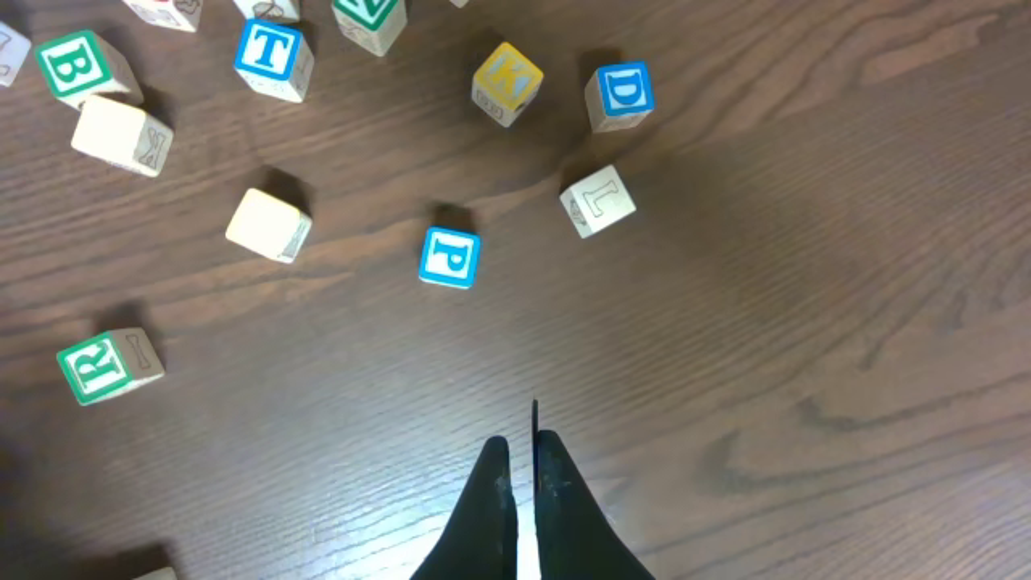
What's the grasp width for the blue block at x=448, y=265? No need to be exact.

3 cm.

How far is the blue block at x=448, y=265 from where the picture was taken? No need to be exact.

29 cm.

